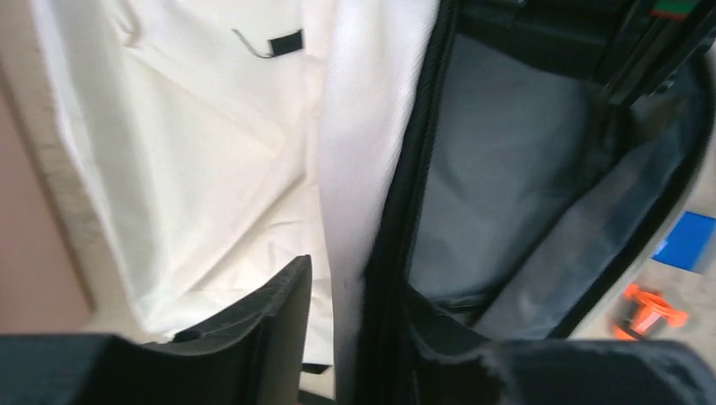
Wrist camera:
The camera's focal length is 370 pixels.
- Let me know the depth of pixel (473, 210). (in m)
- Its depth is about 0.267m.
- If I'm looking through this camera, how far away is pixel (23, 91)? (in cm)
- Around 34.6cm.
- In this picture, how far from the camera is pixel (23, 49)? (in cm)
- Its depth is about 33.6cm.
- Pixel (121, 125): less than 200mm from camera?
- no
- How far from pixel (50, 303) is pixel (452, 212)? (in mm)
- Somewhere around 371mm.
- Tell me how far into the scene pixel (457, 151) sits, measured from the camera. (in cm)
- About 25.4cm from the camera.
